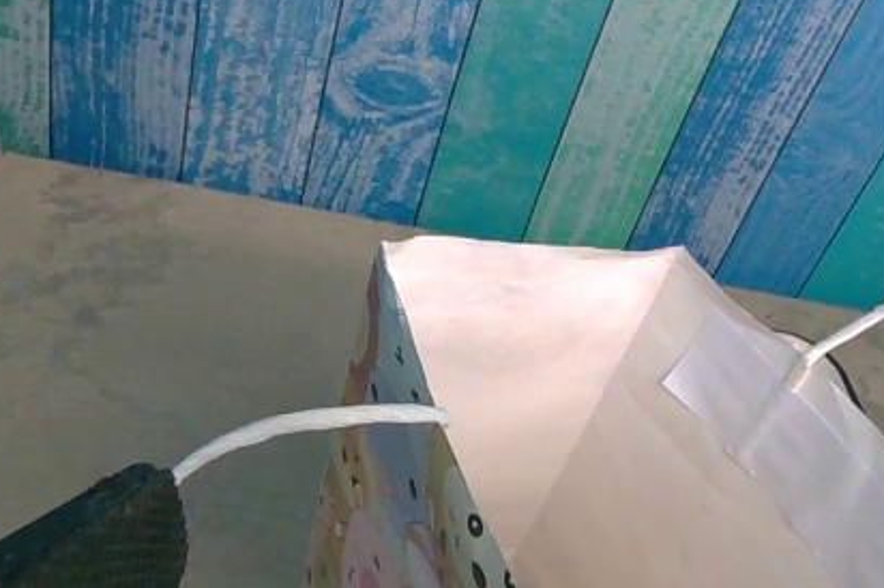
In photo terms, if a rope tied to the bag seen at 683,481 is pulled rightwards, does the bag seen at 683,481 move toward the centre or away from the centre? away from the centre
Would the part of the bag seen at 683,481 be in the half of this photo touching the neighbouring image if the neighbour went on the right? yes
